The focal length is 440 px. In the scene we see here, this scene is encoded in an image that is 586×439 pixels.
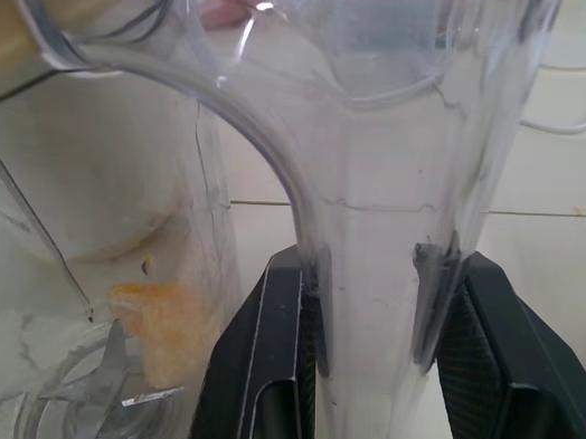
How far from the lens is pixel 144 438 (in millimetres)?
132

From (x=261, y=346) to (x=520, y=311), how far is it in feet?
0.13

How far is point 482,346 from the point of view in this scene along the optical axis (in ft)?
0.20

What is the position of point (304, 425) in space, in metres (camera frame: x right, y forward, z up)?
(0.002, 0.064, -0.030)

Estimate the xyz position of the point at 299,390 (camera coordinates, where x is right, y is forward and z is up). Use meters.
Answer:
(0.001, 0.060, -0.024)

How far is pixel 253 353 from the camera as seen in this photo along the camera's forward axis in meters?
0.06

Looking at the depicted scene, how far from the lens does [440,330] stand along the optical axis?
74 mm

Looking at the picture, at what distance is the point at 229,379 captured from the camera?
0.06 m

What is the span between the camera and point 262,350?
62 millimetres

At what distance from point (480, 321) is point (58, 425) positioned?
0.13 m

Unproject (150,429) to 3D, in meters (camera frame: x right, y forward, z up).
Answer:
(-0.043, 0.132, -0.064)

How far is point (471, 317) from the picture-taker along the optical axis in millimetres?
65

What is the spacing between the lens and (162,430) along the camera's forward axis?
0.435 feet

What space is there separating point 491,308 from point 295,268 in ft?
0.10

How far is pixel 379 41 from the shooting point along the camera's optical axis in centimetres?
11.2
